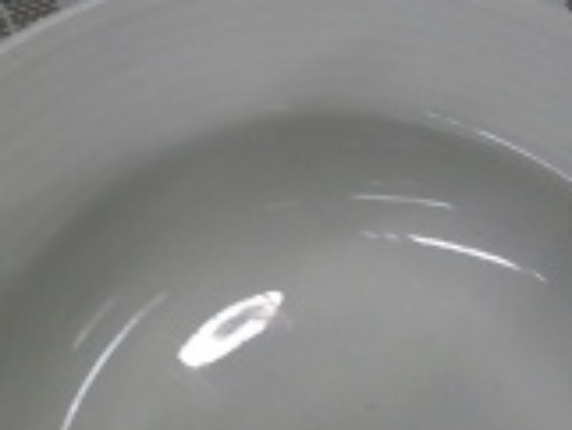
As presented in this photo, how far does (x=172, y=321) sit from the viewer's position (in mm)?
144

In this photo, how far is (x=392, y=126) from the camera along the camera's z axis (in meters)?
0.155

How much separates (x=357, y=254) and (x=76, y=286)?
5.8 cm

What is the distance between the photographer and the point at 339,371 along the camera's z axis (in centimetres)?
15.4

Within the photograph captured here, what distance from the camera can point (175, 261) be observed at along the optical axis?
0.144 metres

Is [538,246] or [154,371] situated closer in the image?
[154,371]

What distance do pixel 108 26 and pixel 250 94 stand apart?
0.029 meters

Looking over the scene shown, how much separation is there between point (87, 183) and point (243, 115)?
3.2cm

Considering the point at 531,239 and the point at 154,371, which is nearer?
the point at 154,371

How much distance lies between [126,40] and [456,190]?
7.3cm

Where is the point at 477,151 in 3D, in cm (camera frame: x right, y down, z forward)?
(3.7, -1.3, 15.9)

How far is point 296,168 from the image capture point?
15.2cm

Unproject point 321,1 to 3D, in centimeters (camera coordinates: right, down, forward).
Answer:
(0.6, -4.1, 14.8)

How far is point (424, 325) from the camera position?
162 mm

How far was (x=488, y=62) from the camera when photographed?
0.159 metres

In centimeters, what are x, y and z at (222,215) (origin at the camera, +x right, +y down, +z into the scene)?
(-1.3, 0.0, 14.8)

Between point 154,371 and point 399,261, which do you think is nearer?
point 154,371

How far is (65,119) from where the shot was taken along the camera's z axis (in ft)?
0.416

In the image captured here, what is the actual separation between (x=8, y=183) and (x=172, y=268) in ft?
0.119

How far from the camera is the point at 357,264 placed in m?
0.160
